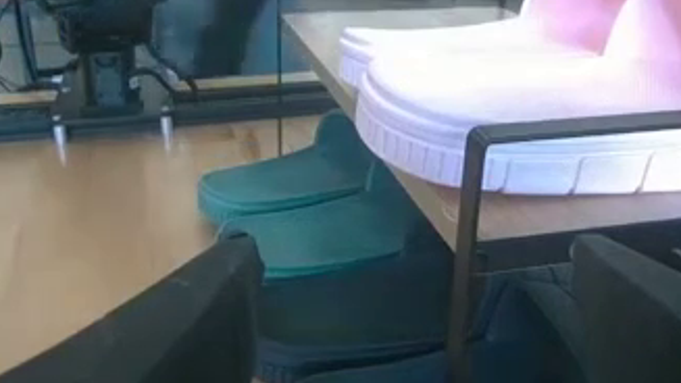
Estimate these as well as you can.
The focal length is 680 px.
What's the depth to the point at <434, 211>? About 21.9 centimetres
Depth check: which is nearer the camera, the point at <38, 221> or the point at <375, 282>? The point at <375, 282>
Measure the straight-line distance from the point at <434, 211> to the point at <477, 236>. About 2.3 centimetres
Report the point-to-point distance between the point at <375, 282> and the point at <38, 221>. About 28.7 centimetres
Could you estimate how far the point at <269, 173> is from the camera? About 54.3 centimetres
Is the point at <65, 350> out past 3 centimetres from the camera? Yep
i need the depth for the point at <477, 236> About 19.9 centimetres
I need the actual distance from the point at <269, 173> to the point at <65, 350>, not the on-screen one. About 47.6 centimetres
